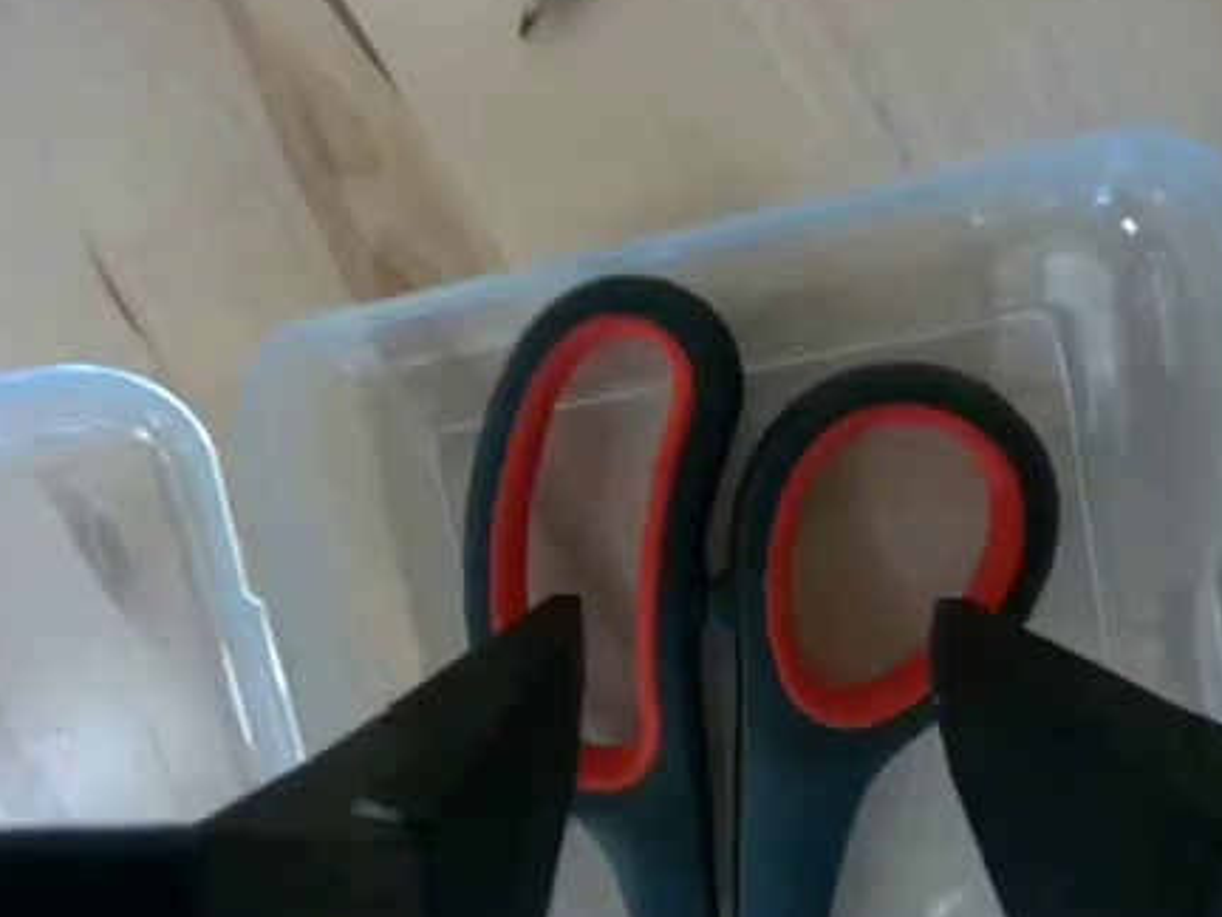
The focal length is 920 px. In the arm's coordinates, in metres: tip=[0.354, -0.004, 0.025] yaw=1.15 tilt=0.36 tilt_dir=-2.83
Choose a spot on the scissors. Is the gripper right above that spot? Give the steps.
Scissors: at (736, 624)
Going straight down, the gripper lands at: (766, 624)
Gap right in the image ≈ -0.004 m
Gap up in the image ≈ -0.001 m
Image right, in the arm's axes = (cos(yaw), sin(yaw)) = (cos(1.15), sin(1.15)) = (0.408, 0.913)
Image up, in the arm's axes = (-sin(yaw), cos(yaw)) = (-0.913, 0.408)
Move = gap right × image right + gap up × image up = -0.004 × (0.408, 0.913) + (-0.001) × (-0.913, 0.408) = (-0.001, -0.004) m
Target = tip + move = (0.354, -0.004) + (-0.001, -0.004) = (0.353, -0.008) m
Length of the move = √((-0.001)² + (-0.004)²) = 0.004 m
Lined up (within 0.02 m)? 0.004 < 0.02, so yes
